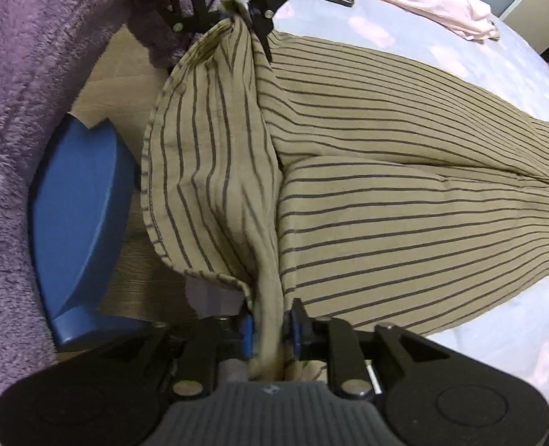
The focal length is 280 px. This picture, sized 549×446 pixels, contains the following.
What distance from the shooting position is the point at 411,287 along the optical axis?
0.197 m

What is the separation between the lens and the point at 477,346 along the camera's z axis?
0.215 metres

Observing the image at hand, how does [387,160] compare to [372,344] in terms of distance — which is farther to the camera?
[387,160]

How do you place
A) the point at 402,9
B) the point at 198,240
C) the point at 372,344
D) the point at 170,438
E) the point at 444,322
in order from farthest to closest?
1. the point at 402,9
2. the point at 444,322
3. the point at 198,240
4. the point at 372,344
5. the point at 170,438

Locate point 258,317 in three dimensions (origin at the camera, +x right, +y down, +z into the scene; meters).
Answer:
(-0.007, 0.040, 0.116)

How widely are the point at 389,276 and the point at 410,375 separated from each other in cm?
14.9

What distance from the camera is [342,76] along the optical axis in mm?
254

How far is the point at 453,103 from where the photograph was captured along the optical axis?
285 millimetres

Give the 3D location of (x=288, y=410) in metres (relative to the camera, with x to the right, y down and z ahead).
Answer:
(0.003, 0.038, 0.049)

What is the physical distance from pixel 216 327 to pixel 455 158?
0.285m

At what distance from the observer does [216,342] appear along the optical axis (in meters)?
0.075

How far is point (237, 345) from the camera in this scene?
3.39 inches

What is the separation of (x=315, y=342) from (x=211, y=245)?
69 millimetres

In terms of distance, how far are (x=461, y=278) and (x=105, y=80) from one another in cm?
112.3

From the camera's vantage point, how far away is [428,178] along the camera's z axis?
0.755ft

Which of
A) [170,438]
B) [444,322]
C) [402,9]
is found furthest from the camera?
[402,9]

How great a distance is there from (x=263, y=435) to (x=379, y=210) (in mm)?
191

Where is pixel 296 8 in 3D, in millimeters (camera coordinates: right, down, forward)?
(28, -290, 305)

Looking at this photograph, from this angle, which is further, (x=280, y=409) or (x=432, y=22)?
(x=432, y=22)

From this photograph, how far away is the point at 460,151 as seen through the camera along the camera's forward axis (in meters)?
0.254

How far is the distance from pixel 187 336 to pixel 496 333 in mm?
317

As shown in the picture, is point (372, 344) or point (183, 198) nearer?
point (372, 344)

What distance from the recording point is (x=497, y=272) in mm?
222
